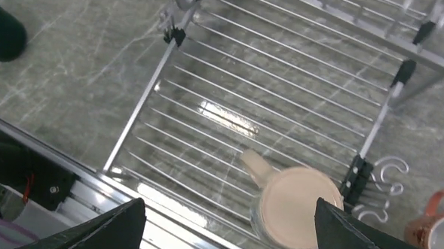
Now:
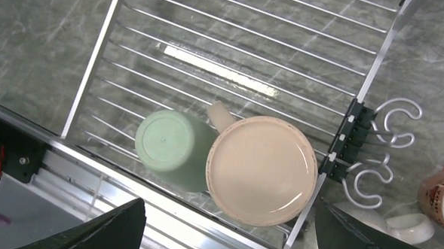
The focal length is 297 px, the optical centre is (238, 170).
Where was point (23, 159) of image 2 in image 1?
[54, 188]
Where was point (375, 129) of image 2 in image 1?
[374, 179]
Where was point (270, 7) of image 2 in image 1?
[288, 75]
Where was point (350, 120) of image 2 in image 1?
[354, 171]
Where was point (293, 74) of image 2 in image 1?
[305, 130]
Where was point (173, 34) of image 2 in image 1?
[204, 88]
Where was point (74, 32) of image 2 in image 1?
[113, 79]
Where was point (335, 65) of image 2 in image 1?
[339, 126]
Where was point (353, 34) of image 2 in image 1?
[353, 103]
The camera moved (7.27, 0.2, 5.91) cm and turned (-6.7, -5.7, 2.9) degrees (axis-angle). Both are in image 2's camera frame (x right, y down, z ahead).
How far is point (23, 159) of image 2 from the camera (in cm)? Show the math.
Same point in image 1: (54, 188)
Lens distortion: small
Without the rotation = (54, 188) rotated by (6.7, 5.7, -2.9) degrees = (93, 161)
Shift in x = 93 - 23 = 70 px
Pixels from centre = 93 - 238 = -145 px
Depth = (focal length * move right - pixels from centre * move ahead) / shift = (297 * 7.27 - (-145) * 5.91) / 70 = (2159.19 - (-856.95)) / 70 = 3016.14 / 70 = 43.1 cm
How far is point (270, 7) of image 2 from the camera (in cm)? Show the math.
Same point in image 1: (288, 75)
Lens distortion: small
Without the rotation = (288, 75) rotated by (6.7, 5.7, -2.9) degrees = (316, 29)
Shift in x = 316 - 270 = 46 px
Pixels from centre = 316 - 238 = 78 px
Depth = (focal length * move right - pixels from centre * move ahead) / shift = (297 * 7.27 - 78 * 5.91) / 46 = (2159.19 - 460.98) / 46 = 1698.21 / 46 = 36.9 cm
